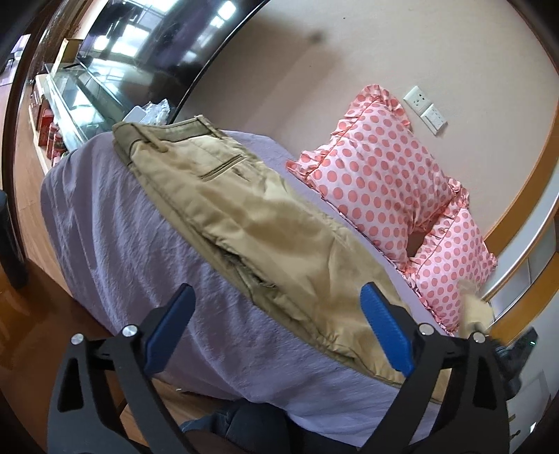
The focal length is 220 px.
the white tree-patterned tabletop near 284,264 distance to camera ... No white tree-patterned tabletop in this image.
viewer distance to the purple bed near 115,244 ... 15.3 cm.
